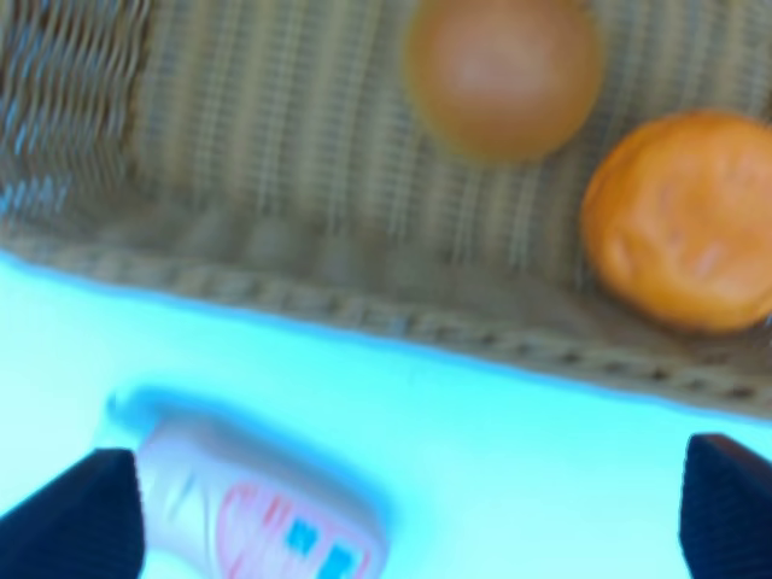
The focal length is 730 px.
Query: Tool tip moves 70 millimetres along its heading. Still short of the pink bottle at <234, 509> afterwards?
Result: Yes.
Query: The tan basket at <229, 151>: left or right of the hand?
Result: I'm going with left.
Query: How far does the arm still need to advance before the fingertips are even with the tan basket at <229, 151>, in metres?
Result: About 0.186 metres along the axis.
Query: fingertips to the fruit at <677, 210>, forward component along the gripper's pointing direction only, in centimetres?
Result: 13.3 centimetres more.
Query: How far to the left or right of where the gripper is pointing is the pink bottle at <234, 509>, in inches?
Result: It comes to 2.3 inches to the left.
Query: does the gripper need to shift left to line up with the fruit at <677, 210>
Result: No.
